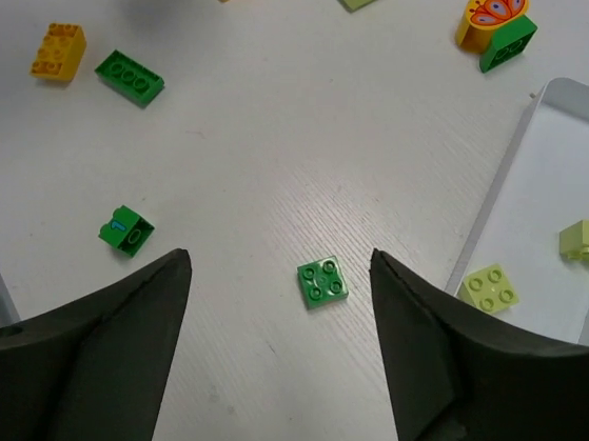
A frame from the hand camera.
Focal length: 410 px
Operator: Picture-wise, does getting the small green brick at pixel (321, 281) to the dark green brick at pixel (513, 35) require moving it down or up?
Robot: up
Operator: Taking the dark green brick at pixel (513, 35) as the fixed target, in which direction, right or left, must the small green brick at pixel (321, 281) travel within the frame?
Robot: right
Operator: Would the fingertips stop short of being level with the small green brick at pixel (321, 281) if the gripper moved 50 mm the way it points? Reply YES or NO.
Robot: YES
